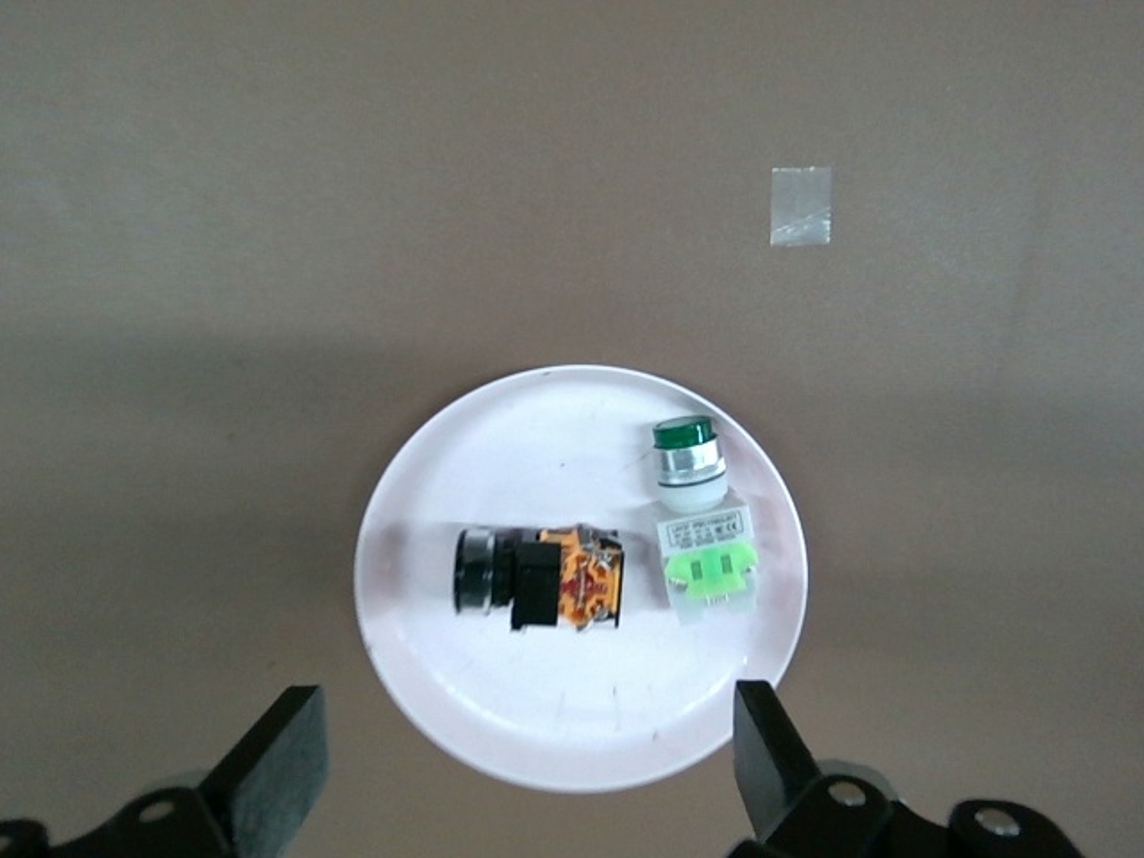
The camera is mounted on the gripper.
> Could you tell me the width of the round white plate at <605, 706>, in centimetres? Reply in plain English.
Measured across, the round white plate at <605, 706> comes to 19 cm.
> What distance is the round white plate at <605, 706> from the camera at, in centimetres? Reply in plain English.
The round white plate at <605, 706> lies at roughly 31 cm from the camera.
